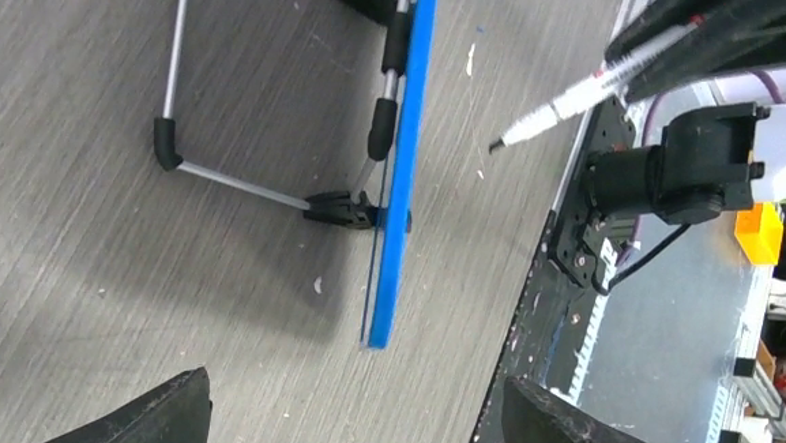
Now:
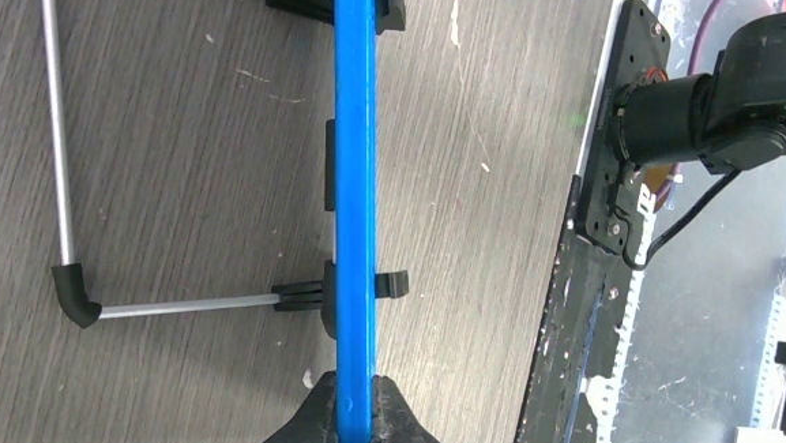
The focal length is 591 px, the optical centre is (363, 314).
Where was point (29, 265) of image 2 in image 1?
[137, 111]
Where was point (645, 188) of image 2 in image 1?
[608, 242]
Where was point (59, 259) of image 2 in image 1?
[161, 112]
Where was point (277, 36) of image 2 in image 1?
[342, 21]
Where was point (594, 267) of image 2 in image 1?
[561, 291]
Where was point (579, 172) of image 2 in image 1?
[555, 208]
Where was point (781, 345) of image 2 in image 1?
[723, 433]
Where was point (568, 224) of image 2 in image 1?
[542, 246]
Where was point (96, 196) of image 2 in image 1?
[195, 81]
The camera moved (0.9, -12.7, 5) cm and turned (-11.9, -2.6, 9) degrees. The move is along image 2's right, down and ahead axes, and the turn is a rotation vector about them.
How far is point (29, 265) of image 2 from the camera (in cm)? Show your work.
In image 1: (137, 111)
Lens distortion: small
Without the rotation = (137, 111) rotated by (11.9, 2.6, -9) degrees = (107, 7)
Disparity in y = 7 - 265 = -258 px
Pixels from centre = 7 - 314 = -307 px
Depth = (focal length · move down - pixels from centre · move ahead) / disparity = (591 · (-12.7) - (-307) · 5) / (-258) = (-7505.7 - (-1535)) / (-258) = -5970.7 / (-258) = 23.1 cm
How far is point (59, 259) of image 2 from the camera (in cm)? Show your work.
In image 1: (161, 112)
Lens distortion: small
Without the rotation = (161, 112) rotated by (11.9, 2.6, -9) degrees = (132, 4)
Disparity in y = 4 - 259 = -255 px
Pixels from centre = 4 - 314 = -310 px
Depth = (focal length · move down - pixels from centre · move ahead) / disparity = (591 · (-12.7) - (-310) · 5) / (-255) = (-7505.7 - (-1550)) / (-255) = -5955.7 / (-255) = 23.4 cm
